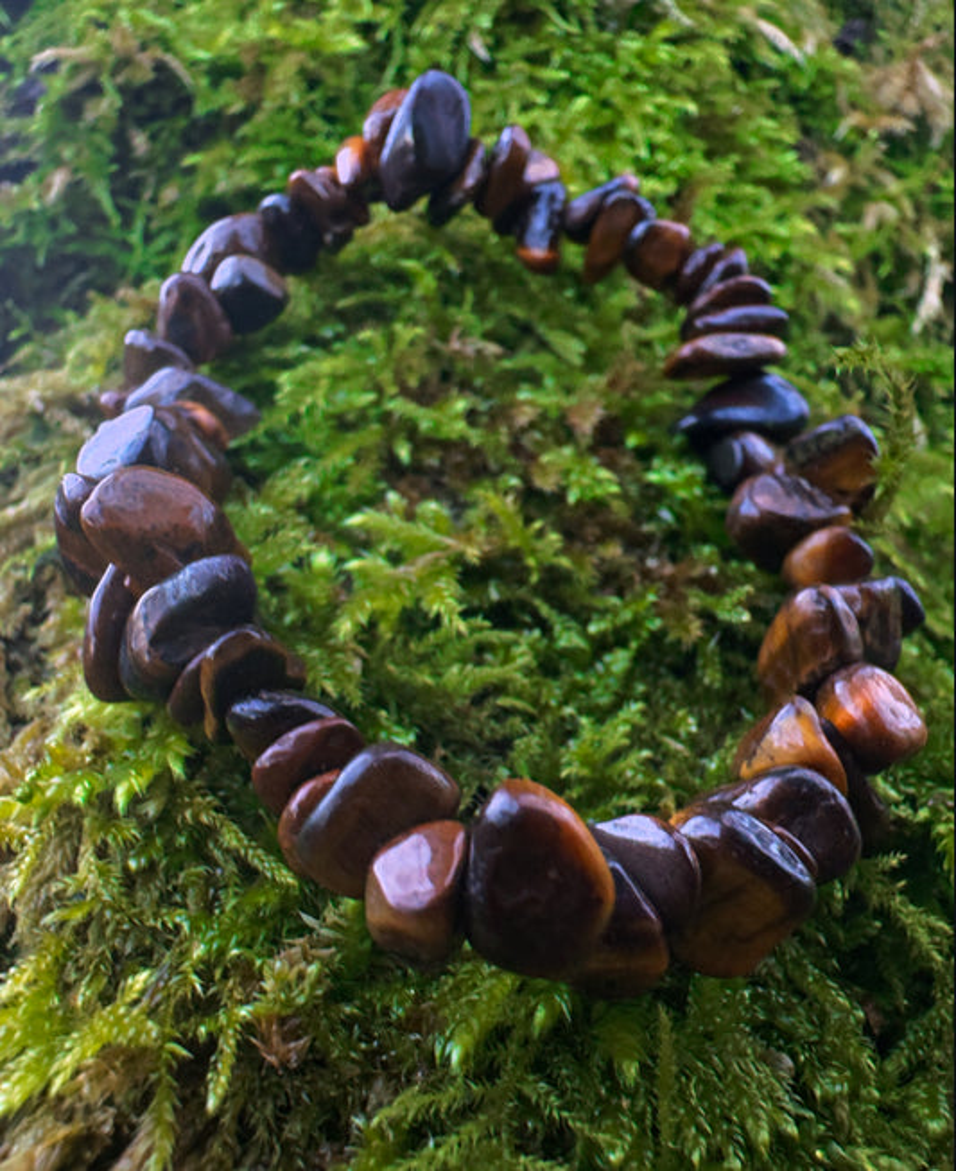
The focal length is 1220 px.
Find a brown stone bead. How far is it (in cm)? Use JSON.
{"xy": [535, 883], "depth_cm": 8.2}
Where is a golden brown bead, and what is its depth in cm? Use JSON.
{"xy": [418, 892], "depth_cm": 8.3}
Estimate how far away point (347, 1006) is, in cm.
9.2
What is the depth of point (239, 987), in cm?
9.2
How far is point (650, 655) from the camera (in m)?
0.122
